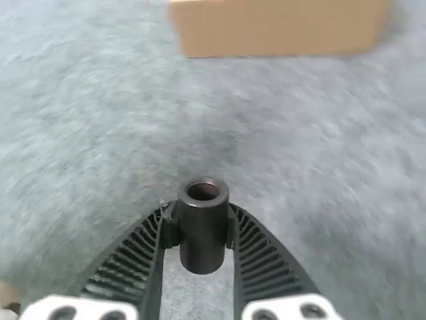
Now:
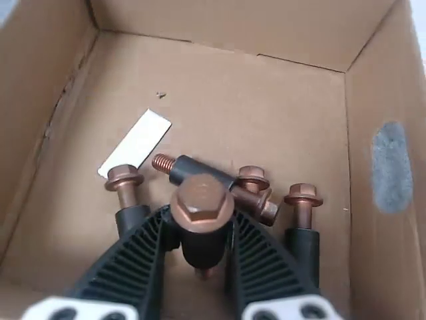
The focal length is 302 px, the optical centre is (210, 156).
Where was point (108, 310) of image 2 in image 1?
on the gripper
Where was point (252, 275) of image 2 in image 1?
on the gripper
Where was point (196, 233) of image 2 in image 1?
moved
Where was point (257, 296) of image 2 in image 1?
on the gripper
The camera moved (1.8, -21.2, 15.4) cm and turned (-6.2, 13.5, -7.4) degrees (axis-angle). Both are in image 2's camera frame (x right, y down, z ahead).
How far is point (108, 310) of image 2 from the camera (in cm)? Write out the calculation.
Match in image 1: it moves with the camera, so can't triangulate
Estimated depth ≈ 7.4 cm
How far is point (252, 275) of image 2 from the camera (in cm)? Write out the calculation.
Match in image 1: it moves with the camera, so can't triangulate
Estimated depth ≈ 9.0 cm
